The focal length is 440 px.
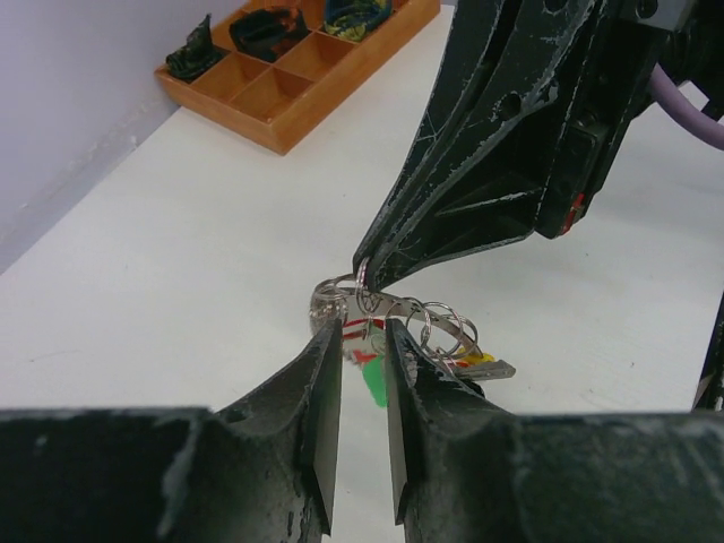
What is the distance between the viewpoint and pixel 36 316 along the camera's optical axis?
0.483m

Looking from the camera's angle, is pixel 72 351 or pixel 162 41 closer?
pixel 72 351

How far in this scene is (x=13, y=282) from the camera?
20.39 inches

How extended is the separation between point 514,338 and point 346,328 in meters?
0.235

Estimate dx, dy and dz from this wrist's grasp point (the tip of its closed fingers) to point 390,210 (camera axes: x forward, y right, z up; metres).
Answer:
(0.013, 0.010, 0.041)

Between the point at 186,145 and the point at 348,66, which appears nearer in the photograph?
the point at 348,66

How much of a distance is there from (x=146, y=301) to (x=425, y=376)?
44.6 centimetres

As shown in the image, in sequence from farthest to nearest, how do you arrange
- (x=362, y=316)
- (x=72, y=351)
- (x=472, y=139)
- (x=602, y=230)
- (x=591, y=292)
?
(x=72, y=351), (x=602, y=230), (x=591, y=292), (x=362, y=316), (x=472, y=139)

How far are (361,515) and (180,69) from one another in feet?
1.959

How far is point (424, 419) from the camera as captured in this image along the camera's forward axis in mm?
70

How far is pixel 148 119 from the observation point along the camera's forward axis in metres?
0.644

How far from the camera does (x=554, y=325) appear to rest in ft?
1.212

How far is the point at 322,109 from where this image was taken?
56.1 cm

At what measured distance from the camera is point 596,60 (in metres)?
0.143

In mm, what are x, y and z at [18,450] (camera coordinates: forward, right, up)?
(32, -25, -13)

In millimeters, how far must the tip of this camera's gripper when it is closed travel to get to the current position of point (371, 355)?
38

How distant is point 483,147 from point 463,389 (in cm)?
9.0

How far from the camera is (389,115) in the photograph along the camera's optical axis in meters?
0.553

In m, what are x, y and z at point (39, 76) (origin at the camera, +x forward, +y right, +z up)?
(0.514, -0.388, 0.229)

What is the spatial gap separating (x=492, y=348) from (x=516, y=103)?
0.863ft

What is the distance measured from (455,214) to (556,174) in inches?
1.62

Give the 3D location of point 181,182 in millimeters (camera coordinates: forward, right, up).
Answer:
(558, -238, 112)

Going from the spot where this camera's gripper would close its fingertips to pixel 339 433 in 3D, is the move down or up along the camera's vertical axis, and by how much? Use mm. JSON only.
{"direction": "down", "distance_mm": 112}

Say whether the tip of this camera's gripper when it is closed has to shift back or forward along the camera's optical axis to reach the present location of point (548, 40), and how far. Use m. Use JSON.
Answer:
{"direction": "back", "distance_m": 0.018}

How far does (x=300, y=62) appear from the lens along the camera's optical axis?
0.602 metres

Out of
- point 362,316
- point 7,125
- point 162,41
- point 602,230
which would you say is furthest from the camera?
point 162,41
